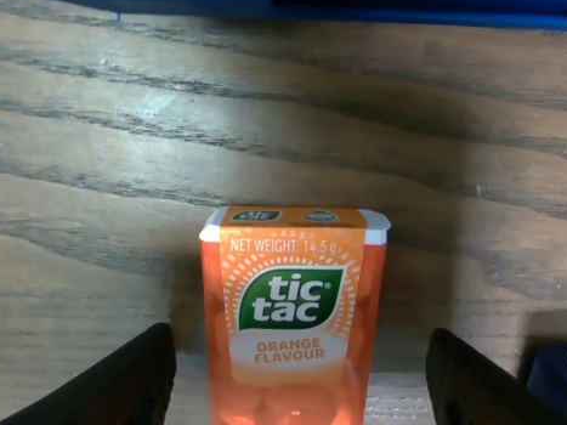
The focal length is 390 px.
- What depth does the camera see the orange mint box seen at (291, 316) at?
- 3.1 in
